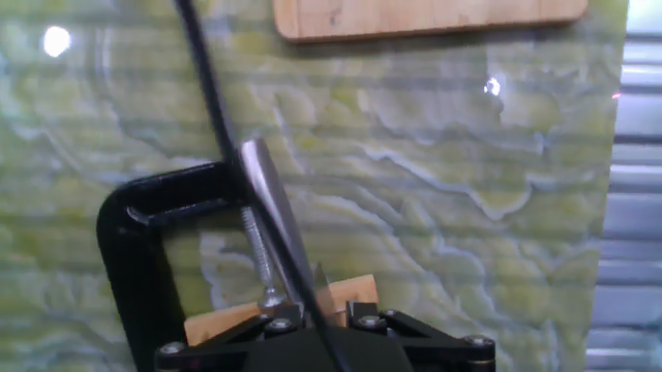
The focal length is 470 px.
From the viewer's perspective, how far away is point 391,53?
1.210 ft

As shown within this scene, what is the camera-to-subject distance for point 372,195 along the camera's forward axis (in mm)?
375

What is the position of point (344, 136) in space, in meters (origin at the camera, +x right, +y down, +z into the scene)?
(0.009, -0.036, 0.371)

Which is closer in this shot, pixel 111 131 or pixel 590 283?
pixel 111 131

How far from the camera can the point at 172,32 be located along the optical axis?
36.0cm

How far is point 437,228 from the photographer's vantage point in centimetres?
37.9

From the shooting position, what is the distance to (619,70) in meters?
0.38

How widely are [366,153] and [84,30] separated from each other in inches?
9.25

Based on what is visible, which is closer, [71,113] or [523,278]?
[71,113]

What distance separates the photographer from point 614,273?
0.39 m

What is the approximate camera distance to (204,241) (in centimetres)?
36.8

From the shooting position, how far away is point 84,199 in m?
0.36

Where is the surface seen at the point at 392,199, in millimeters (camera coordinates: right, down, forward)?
(47, 15, 376)

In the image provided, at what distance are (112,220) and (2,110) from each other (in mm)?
122

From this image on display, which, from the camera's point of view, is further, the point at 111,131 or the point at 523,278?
the point at 523,278

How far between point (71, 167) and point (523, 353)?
391mm

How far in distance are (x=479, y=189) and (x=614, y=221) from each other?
0.12 m

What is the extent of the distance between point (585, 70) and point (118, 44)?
367 mm

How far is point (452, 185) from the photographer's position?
377mm

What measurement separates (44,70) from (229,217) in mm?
178

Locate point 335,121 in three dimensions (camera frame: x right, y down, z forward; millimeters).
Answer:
(1, -48, 370)
